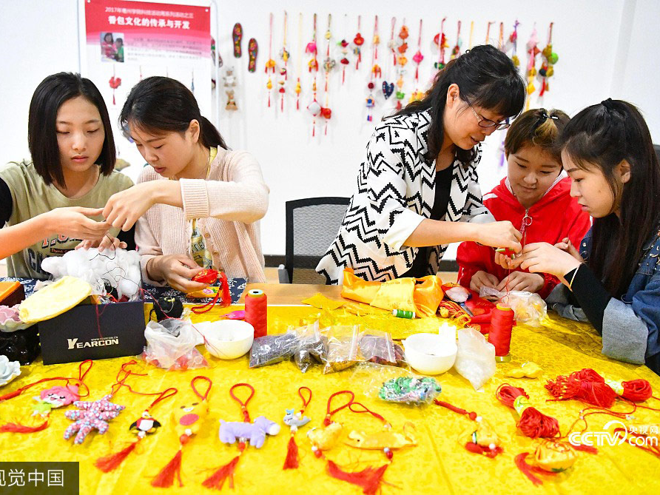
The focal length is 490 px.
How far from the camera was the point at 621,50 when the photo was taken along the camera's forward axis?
3.73 metres

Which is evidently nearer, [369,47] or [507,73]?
[507,73]

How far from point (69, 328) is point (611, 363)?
1.37 m

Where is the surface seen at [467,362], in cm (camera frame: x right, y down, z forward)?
(34, 28, 119)

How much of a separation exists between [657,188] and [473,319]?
0.61 metres

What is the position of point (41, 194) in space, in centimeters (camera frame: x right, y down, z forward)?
(-102, -19, 173)

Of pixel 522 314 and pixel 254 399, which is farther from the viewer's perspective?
pixel 522 314

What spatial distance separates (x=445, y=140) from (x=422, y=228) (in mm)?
365

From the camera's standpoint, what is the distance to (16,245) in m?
1.40

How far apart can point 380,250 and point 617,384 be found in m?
0.81

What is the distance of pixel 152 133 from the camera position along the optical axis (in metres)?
1.55

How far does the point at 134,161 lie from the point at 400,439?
3.43 metres

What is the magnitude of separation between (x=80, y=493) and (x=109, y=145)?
1.27m

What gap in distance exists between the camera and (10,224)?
68.2 inches

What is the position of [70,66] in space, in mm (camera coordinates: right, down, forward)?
(-1887, -1319, 3534)

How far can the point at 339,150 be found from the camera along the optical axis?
3.88 meters

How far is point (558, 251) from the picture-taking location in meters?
1.43

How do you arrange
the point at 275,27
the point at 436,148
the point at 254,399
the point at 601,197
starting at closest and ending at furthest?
the point at 254,399
the point at 601,197
the point at 436,148
the point at 275,27

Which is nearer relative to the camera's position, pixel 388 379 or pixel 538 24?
pixel 388 379

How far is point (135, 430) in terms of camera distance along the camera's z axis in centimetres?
94

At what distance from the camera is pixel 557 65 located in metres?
3.79

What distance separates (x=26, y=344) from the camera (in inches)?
45.6

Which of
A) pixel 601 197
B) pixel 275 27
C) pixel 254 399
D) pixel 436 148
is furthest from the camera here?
pixel 275 27
